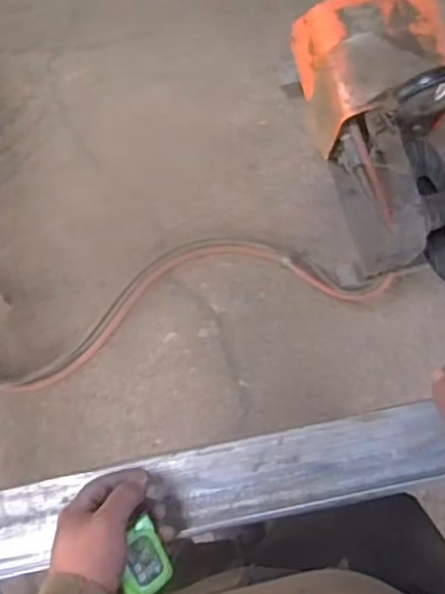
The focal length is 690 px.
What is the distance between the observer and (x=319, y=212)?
1479mm

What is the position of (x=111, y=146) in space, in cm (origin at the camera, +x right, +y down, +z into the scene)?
(-22.5, -30.4, 143.1)

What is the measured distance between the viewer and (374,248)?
1.335 metres

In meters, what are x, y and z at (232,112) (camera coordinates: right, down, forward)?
(0.021, -0.380, 1.452)

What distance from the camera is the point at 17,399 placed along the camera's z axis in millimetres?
1395

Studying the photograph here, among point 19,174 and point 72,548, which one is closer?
point 72,548

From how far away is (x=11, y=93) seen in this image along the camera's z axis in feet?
5.155

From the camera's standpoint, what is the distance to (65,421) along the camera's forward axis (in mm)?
1425

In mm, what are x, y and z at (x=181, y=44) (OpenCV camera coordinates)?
(-78, -488, 1372)

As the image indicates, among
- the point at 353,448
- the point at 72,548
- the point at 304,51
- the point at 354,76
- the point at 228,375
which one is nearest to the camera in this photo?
the point at 72,548

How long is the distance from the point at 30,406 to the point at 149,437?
0.804 ft

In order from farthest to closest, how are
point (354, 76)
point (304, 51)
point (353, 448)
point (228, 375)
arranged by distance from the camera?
point (228, 375), point (304, 51), point (354, 76), point (353, 448)

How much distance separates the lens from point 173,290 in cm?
143.6

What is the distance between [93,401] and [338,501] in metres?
0.868

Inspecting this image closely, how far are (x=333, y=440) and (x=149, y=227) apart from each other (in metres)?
0.753

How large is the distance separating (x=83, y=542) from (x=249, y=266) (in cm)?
97.0

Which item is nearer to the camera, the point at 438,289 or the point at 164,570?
the point at 164,570

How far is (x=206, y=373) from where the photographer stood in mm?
1451

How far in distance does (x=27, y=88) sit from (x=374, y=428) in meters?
1.218

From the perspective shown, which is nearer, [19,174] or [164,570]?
[164,570]

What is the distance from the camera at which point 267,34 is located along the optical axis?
4.839 ft

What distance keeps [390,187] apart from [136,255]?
0.496m

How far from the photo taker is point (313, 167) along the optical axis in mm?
1484
